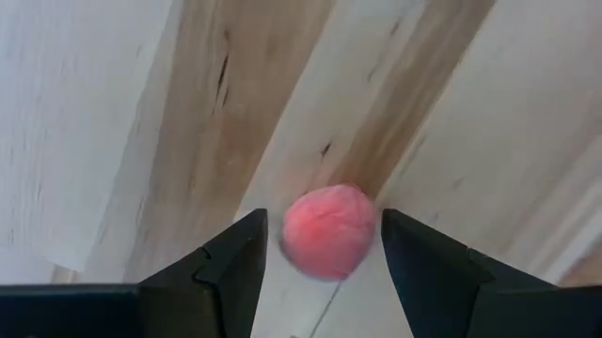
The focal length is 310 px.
**Question:** Compute the displacement from the fingertips to the pink ball in the end-effector frame. No need to be exact.
**Answer:** Left 0 cm, up 1 cm, back 1 cm.

